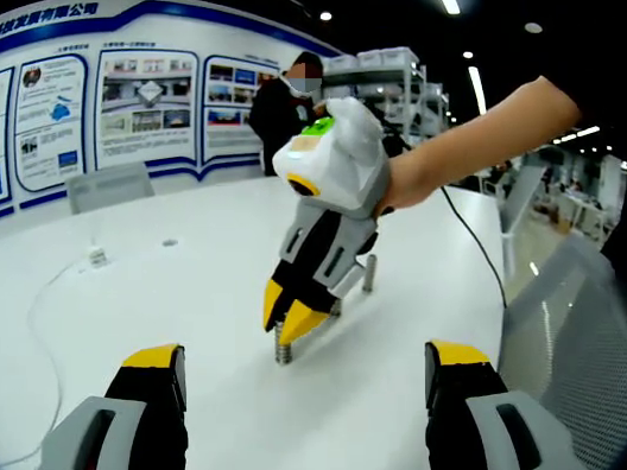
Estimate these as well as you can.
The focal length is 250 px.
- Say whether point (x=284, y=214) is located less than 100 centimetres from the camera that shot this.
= Yes
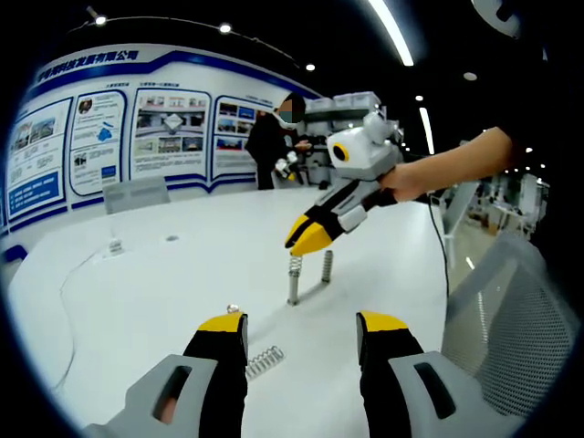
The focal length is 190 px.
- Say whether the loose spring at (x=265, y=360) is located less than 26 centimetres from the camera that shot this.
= Yes
